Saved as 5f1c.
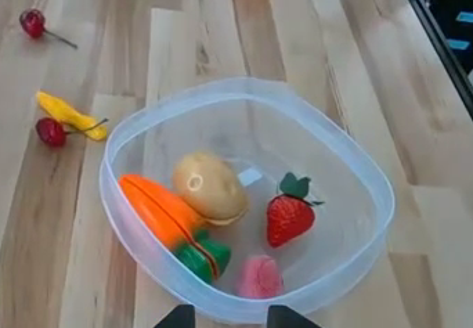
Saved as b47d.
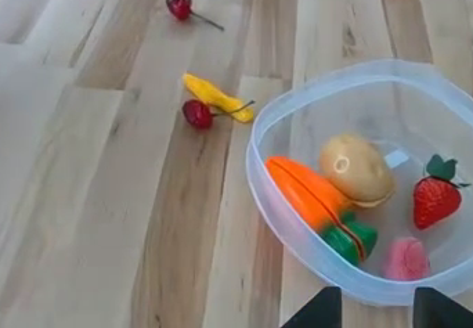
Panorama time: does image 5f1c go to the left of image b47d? no
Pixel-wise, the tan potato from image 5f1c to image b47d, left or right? right
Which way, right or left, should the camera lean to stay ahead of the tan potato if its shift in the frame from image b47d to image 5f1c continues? left
